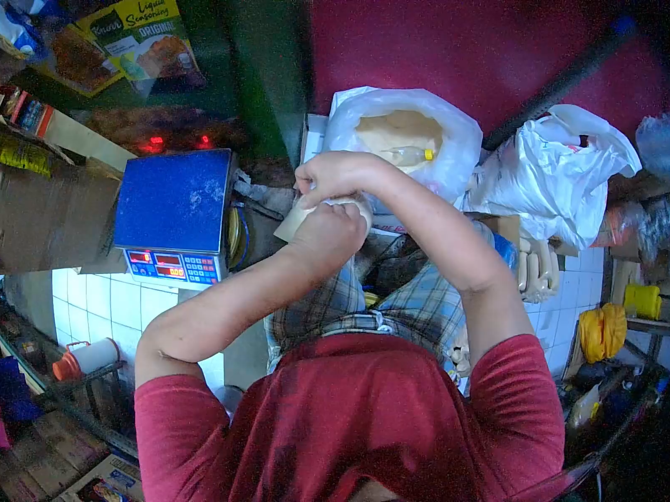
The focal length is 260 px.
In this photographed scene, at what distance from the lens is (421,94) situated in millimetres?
472

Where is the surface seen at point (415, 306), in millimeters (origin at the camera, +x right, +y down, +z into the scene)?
(166, 112, 496)

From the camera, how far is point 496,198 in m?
0.683

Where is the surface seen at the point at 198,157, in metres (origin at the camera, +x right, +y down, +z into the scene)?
(-0.294, -0.206, 0.477)

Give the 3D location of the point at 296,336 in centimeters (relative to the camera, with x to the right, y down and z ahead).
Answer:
(-6.5, 14.9, 42.5)

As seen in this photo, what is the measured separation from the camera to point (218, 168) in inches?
18.68

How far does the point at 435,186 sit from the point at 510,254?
0.306 metres

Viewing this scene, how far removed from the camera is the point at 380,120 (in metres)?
0.641

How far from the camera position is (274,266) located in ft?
0.899

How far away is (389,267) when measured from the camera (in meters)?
0.786

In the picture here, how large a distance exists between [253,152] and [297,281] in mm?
473

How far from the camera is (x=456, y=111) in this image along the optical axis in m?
0.486

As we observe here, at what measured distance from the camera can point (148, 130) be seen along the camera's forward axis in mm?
480

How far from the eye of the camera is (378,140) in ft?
2.296
